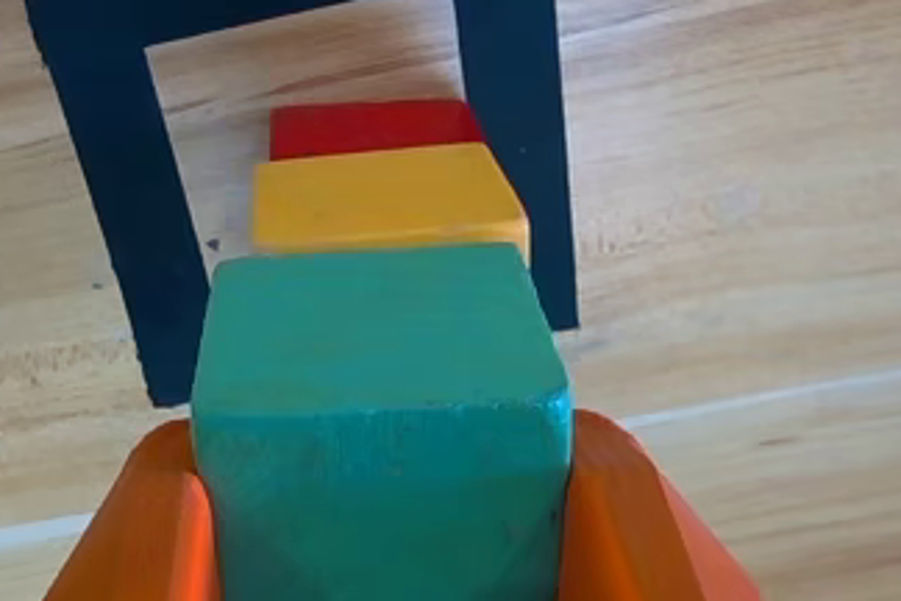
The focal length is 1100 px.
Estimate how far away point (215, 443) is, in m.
0.126
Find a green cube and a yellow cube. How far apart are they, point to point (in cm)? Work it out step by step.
Green cube: pixel (379, 399), depth ≈ 12.4 cm
Yellow cube: pixel (421, 193), depth ≈ 17.1 cm
Difference across the image ≈ 3.3 cm
Depth difference = 17.1 − 12.4 = 4.7 cm
Total distance = √(difference across the image² + depth difference²) = √(3.3² + 4.7²) = 5.7 cm
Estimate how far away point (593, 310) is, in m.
0.252
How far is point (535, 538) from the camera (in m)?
0.132
